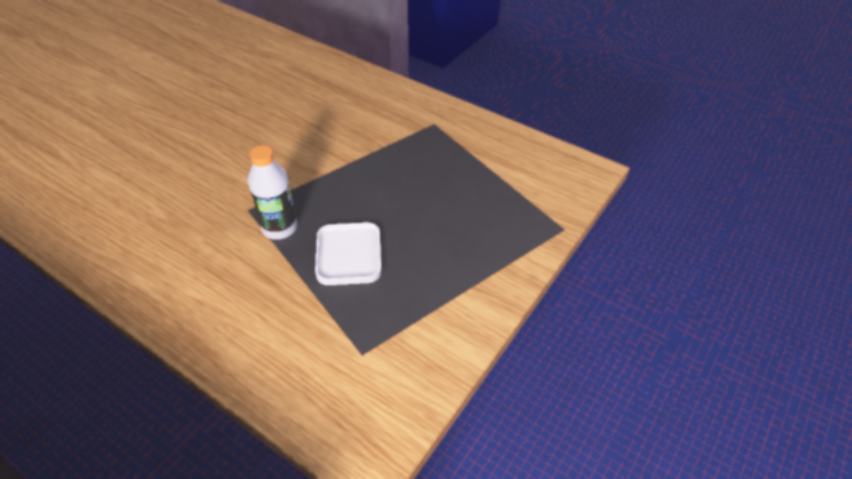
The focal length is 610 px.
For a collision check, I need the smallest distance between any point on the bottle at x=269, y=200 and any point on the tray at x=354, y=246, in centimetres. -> 4.1
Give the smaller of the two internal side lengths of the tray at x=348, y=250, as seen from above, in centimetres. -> 8.8
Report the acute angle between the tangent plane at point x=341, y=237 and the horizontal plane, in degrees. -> 0
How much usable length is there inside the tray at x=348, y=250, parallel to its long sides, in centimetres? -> 10.3
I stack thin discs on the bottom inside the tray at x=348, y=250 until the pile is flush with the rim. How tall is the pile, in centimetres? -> 0.9
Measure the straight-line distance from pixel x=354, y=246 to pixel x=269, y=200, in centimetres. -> 14.2
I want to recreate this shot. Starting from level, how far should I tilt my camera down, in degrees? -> 48
